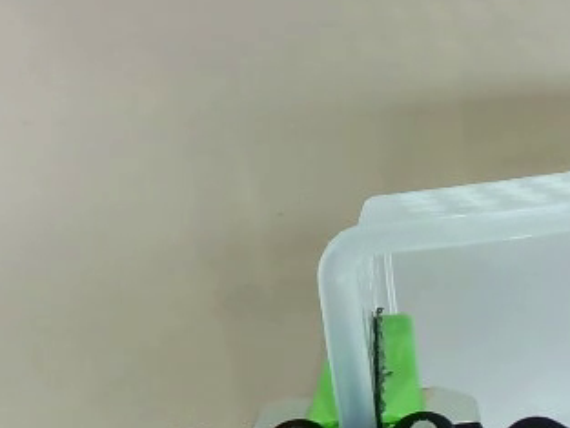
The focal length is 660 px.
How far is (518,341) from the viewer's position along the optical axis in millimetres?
200

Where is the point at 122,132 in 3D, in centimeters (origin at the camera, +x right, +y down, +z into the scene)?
(-5.6, -2.7, 22.1)

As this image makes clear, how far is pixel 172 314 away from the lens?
23.6cm

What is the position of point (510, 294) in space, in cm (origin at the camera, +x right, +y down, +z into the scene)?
(7.0, 2.6, 19.6)

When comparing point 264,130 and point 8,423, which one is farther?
point 8,423

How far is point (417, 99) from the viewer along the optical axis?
0.201 meters

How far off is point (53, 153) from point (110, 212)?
1.17 inches

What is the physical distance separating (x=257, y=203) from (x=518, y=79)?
9.3cm

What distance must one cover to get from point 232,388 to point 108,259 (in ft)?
0.214

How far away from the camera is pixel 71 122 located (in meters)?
0.224

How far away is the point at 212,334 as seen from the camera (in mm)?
235

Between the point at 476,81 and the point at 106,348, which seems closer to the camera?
the point at 476,81

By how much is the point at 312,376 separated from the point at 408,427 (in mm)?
129

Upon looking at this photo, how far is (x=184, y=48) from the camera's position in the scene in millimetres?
210

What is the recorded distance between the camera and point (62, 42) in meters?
0.217

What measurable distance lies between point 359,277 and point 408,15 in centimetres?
10.7

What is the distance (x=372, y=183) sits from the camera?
0.210m

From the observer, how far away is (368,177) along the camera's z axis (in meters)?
0.210

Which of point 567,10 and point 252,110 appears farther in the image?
point 252,110

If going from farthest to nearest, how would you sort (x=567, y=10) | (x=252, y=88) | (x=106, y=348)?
(x=106, y=348)
(x=252, y=88)
(x=567, y=10)

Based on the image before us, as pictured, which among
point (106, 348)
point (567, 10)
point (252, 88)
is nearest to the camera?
point (567, 10)

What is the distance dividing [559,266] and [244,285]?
0.105m

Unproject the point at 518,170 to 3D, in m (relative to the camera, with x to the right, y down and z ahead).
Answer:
(0.074, -0.013, 0.200)
